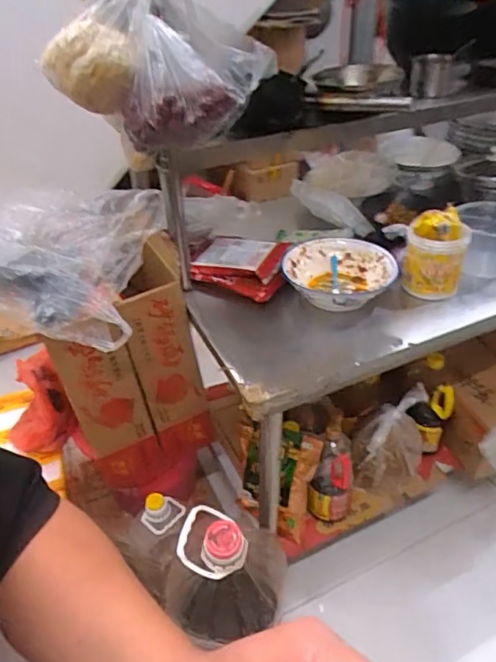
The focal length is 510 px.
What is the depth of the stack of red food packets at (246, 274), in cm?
114.0
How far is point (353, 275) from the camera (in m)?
1.010
